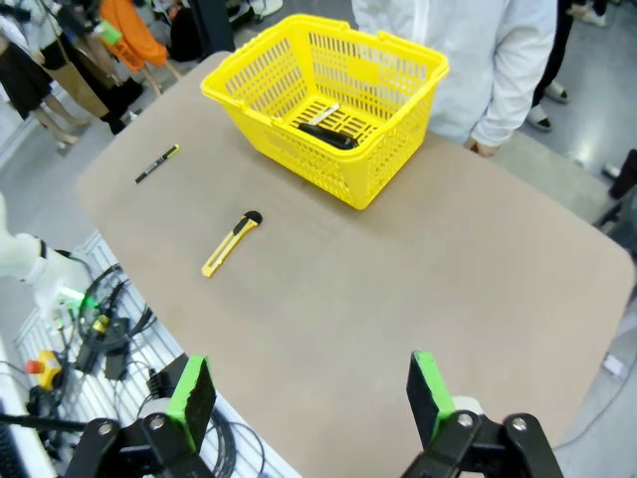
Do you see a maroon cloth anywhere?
No
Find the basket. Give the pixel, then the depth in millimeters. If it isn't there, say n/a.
(408, 60), 516 mm
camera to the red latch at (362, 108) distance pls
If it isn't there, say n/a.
n/a
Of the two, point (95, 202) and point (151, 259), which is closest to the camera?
Point (151, 259)
